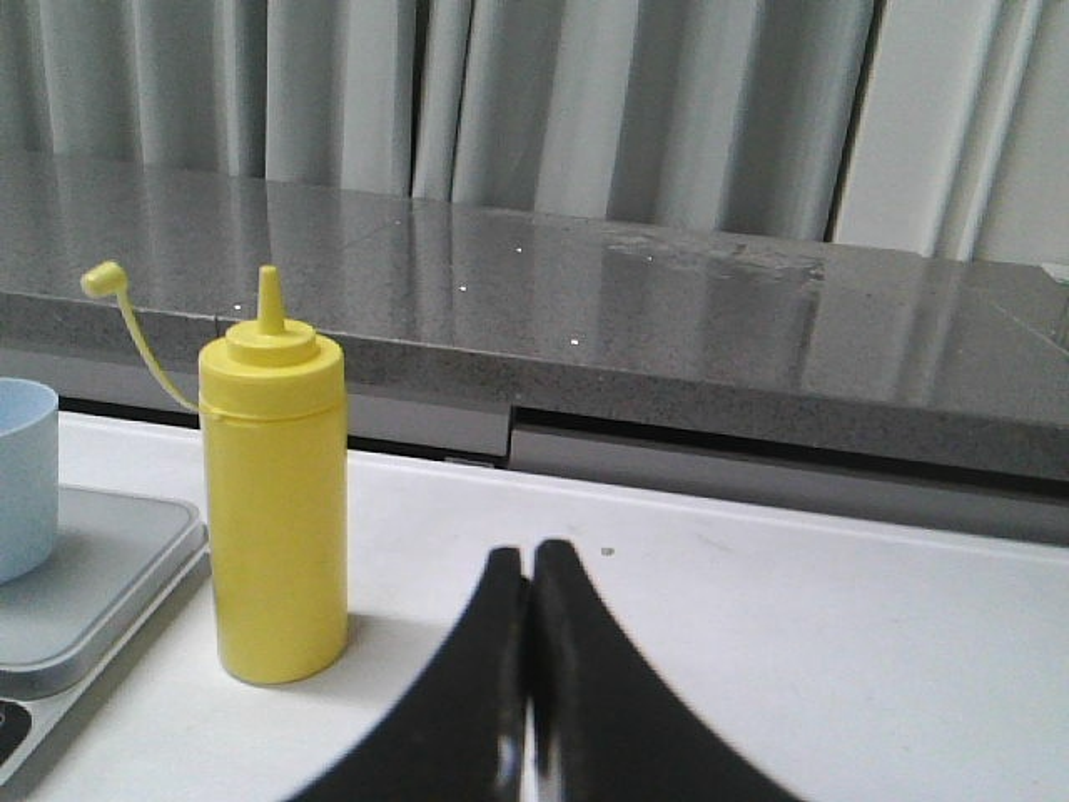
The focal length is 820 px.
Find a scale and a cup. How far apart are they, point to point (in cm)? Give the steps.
Scale: pixel (124, 552), depth ≈ 43.1 cm
Cup: pixel (27, 401), depth ≈ 41.6 cm
Offset across the image ≈ 8.8 cm
Depth offset = 43.1 - 41.6 = 1.5 cm
Total distance = √(offset across the image² + depth offset²) = √(8.8² + 1.5²) = 8.9 cm
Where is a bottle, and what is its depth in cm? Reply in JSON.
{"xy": [273, 410], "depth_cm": 33.6}
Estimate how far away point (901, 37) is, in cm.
102.2
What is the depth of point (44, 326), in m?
0.637
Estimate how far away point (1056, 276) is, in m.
1.015
